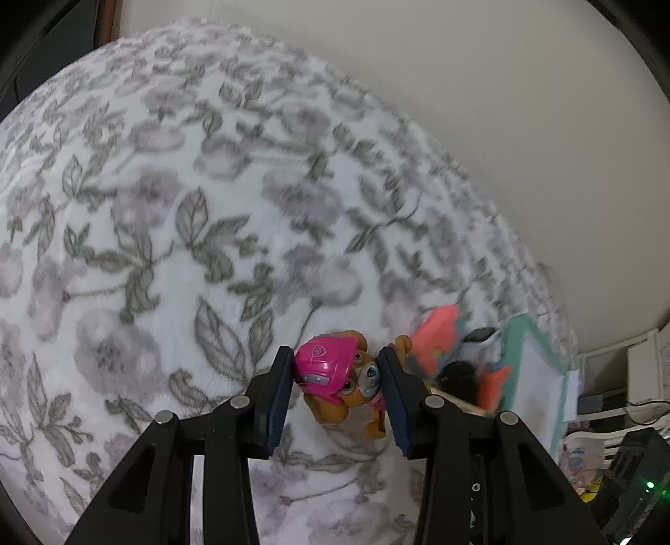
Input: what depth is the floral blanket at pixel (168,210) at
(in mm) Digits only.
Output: 160
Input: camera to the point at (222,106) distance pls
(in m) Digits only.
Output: 0.211
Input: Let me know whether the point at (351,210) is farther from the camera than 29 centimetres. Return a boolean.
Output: False
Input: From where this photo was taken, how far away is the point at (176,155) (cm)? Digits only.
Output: 17.4
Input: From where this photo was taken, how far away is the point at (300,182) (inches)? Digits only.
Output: 8.6
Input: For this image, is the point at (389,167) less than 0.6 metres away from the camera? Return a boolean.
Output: True
